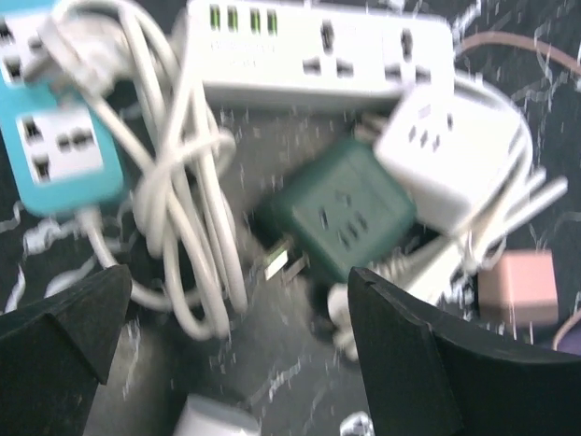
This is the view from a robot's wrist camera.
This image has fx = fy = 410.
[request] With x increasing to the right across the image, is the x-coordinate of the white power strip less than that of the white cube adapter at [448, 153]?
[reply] yes
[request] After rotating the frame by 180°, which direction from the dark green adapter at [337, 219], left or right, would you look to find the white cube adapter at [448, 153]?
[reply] left
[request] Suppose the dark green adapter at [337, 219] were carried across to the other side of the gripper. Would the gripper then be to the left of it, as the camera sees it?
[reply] no
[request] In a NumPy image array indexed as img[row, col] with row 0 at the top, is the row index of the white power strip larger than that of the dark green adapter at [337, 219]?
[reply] no
